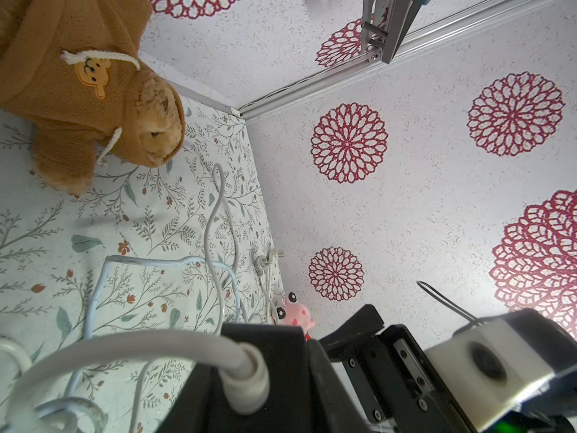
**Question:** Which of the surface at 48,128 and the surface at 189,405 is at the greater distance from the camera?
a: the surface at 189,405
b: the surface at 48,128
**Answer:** b

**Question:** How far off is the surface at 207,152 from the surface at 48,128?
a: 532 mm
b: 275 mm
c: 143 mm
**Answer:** b

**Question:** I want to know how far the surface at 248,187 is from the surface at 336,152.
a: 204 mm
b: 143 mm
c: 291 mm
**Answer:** c

